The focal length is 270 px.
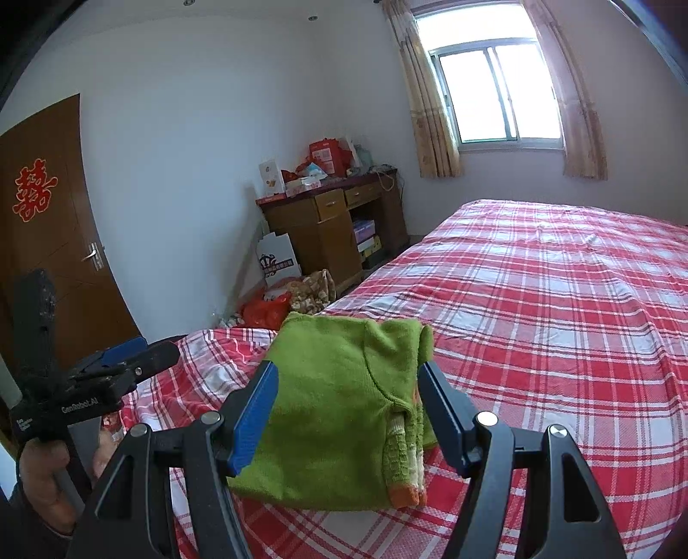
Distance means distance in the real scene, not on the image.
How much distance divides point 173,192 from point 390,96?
1995mm

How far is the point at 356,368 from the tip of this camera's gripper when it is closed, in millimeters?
164

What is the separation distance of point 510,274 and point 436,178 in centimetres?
191.3

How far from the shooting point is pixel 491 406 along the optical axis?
243mm

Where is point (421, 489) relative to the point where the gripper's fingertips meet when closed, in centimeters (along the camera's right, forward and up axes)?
(6.0, 3.8, -12.2)

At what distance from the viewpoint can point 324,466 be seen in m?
0.205

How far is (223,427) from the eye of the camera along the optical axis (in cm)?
7.6

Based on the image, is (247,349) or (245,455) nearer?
(245,455)

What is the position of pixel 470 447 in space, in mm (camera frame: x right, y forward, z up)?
(41, 70, -50)

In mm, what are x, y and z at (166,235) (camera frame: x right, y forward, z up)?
(-1158, 1384, 391)

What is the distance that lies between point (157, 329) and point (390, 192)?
2.132 m

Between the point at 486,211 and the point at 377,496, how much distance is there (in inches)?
45.72

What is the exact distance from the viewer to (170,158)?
128.4 cm

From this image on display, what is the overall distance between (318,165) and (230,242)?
1.001 metres

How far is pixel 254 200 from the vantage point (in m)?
1.837

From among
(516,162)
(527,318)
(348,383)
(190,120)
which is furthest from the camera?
(516,162)

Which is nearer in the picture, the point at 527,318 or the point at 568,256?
the point at 527,318

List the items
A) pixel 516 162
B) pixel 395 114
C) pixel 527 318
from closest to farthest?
pixel 527 318 < pixel 516 162 < pixel 395 114

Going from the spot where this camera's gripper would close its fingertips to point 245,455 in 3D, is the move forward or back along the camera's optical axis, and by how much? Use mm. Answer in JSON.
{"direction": "back", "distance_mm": 53}

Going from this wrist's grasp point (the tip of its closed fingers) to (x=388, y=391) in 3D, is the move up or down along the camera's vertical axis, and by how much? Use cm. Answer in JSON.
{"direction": "down", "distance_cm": 5.6}

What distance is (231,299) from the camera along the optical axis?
1.810m

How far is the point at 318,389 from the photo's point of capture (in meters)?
0.270

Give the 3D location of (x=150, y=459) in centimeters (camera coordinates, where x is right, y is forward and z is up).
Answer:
(-6.3, 5.5, -5.3)

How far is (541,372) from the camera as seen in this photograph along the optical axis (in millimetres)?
256

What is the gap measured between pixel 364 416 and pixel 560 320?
1.143 ft

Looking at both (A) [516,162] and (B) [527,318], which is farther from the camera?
(A) [516,162]

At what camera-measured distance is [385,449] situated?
0.624 ft
